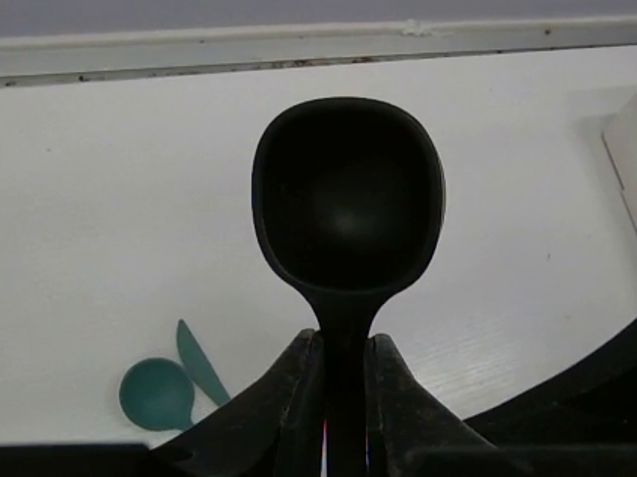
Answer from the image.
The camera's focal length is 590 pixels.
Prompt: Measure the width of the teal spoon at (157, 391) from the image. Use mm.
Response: About 42 mm

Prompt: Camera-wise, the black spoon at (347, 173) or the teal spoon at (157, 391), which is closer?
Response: The black spoon

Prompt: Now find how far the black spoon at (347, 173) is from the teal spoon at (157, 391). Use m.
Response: About 0.257 m

